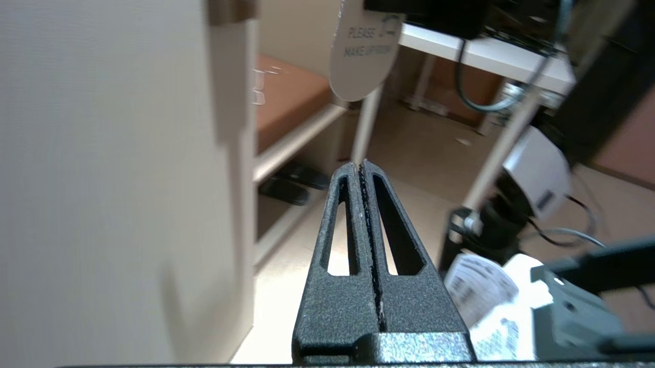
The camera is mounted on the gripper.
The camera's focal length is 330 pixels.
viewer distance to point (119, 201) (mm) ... 380
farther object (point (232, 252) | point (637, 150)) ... point (637, 150)
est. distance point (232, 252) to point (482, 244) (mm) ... 480
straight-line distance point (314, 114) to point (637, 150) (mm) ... 2107
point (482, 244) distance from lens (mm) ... 579
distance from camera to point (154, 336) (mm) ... 535
